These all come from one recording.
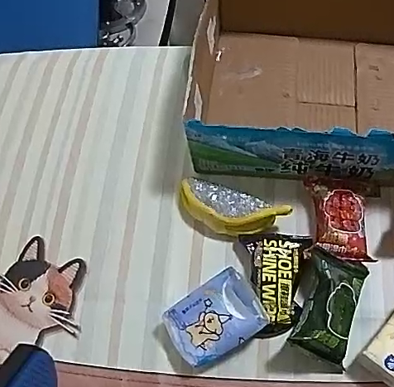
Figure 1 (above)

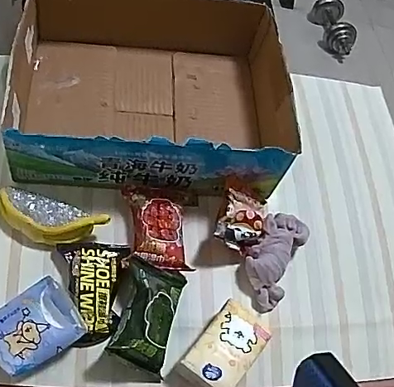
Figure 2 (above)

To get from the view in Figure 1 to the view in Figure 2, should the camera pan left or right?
Right
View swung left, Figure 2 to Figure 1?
Yes
